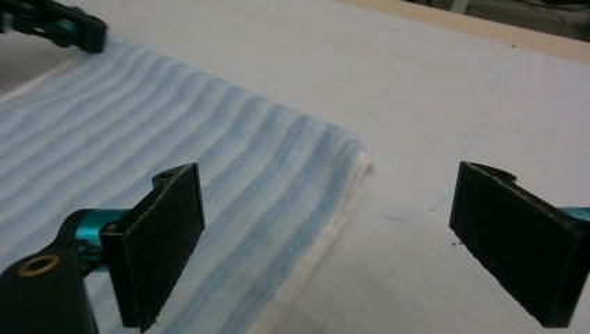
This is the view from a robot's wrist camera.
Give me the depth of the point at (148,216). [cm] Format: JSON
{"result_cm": 6.9}
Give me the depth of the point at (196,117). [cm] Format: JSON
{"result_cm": 21.3}
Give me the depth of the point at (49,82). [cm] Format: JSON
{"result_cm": 24.8}
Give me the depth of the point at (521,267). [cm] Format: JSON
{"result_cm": 7.1}
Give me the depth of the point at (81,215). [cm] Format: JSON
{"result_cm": 7.5}
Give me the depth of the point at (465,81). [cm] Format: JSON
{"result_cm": 22.1}
